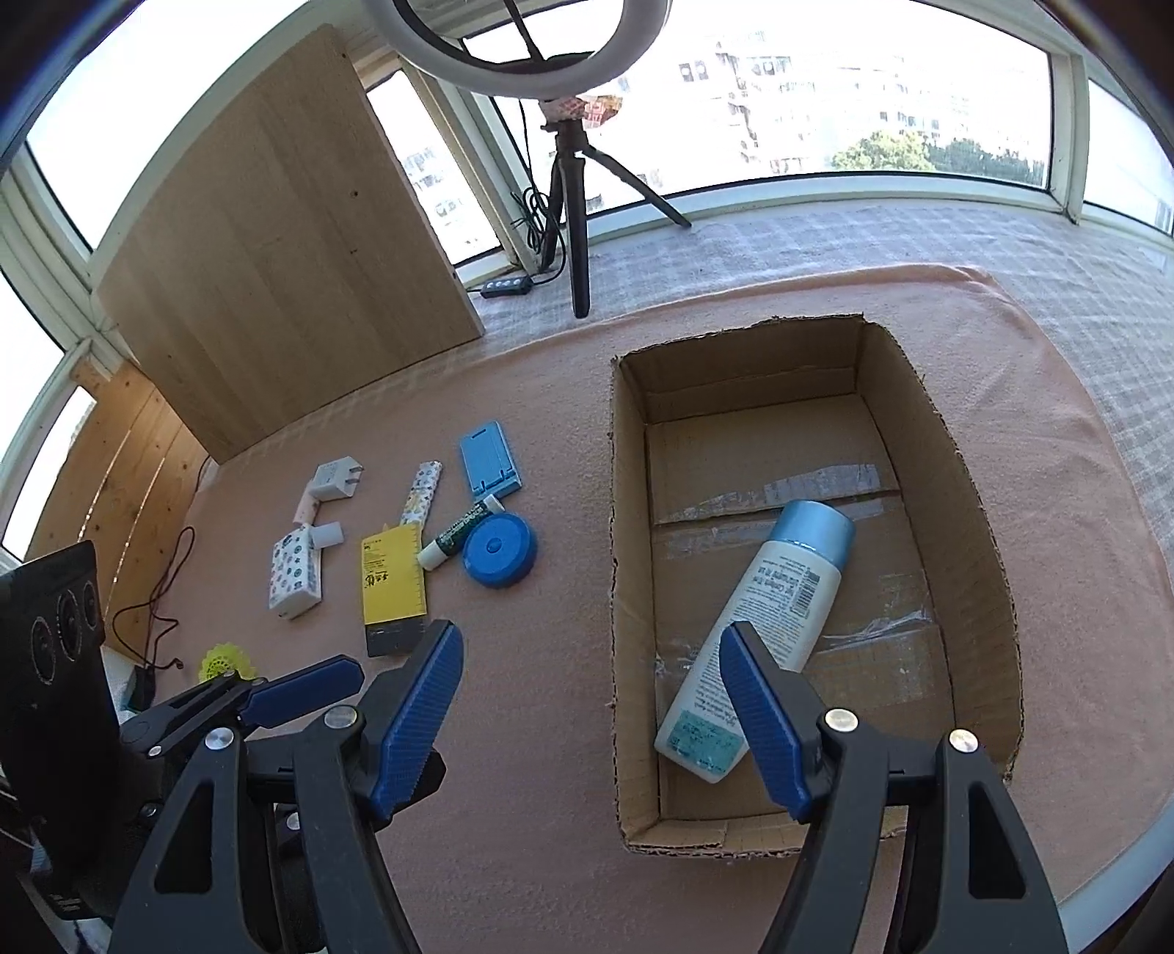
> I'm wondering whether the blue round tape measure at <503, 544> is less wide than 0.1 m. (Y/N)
Y
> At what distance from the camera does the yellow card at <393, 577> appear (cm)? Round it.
30 cm
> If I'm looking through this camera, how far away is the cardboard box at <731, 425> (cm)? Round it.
28 cm
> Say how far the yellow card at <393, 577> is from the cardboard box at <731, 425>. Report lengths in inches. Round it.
10 in
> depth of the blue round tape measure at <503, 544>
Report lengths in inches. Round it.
11 in
